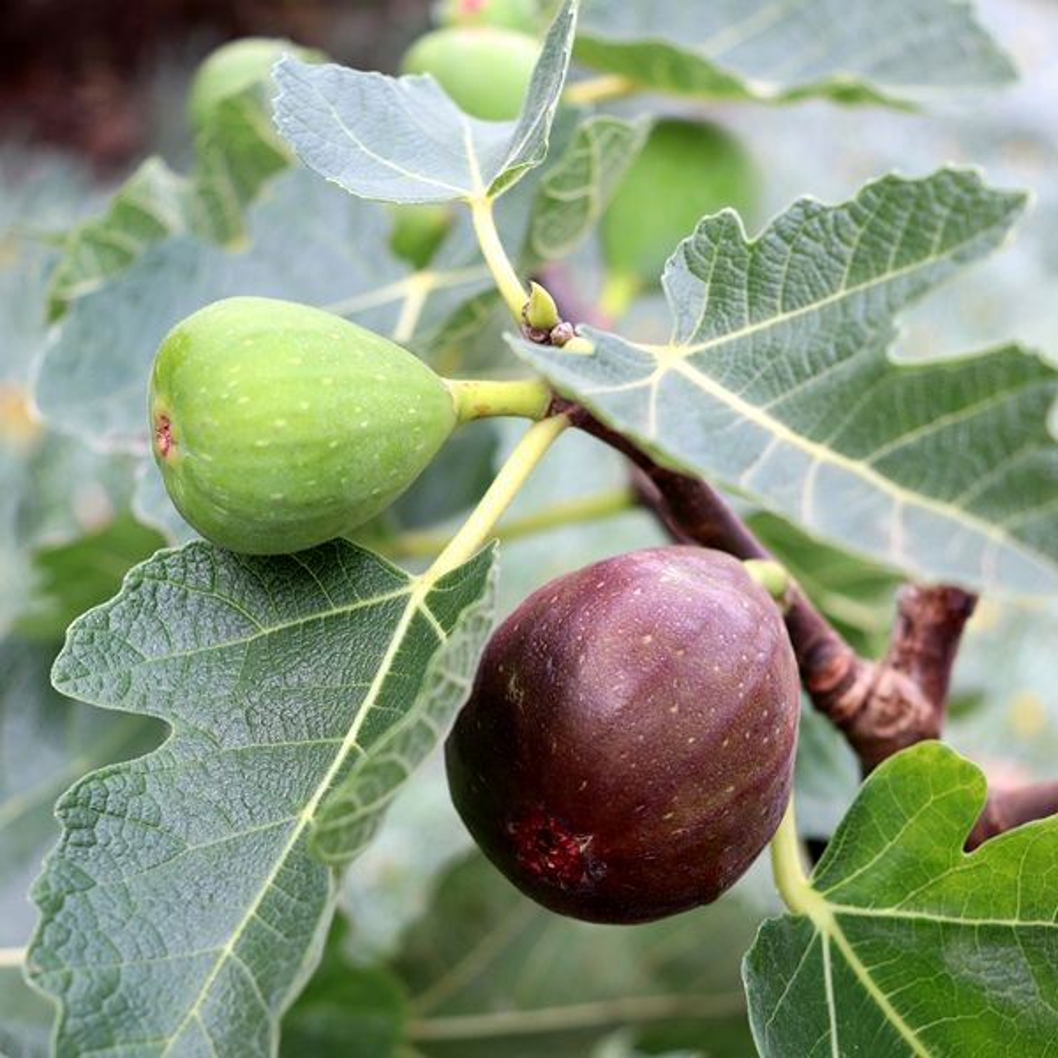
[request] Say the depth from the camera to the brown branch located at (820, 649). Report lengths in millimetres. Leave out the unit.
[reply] 322
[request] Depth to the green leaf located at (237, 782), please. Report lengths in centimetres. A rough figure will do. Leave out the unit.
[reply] 28
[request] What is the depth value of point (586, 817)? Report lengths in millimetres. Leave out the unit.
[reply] 271
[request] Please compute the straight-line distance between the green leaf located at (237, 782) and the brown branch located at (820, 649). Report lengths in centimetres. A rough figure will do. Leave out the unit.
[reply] 9
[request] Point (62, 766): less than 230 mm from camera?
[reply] No.
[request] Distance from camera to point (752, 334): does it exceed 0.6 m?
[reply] No.
